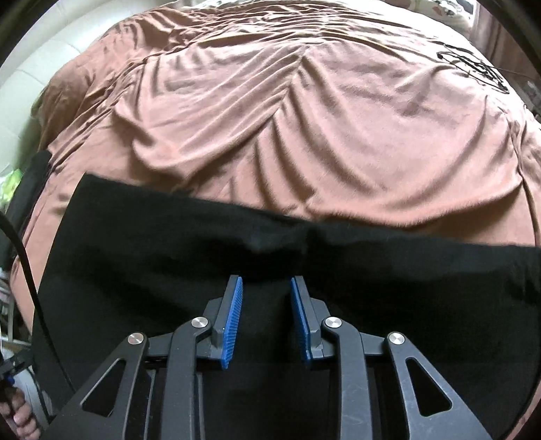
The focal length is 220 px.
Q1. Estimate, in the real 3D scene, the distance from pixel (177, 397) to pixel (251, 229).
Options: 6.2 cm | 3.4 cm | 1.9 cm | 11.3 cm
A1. 11.3 cm

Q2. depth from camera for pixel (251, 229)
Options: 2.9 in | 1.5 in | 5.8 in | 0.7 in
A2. 5.8 in

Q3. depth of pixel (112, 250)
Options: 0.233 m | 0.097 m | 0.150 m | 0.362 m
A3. 0.150 m

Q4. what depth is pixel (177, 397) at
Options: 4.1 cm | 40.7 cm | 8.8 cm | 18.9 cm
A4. 4.1 cm

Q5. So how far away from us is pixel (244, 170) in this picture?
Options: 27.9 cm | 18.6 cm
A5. 18.6 cm

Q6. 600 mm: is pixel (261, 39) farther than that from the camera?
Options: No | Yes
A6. No

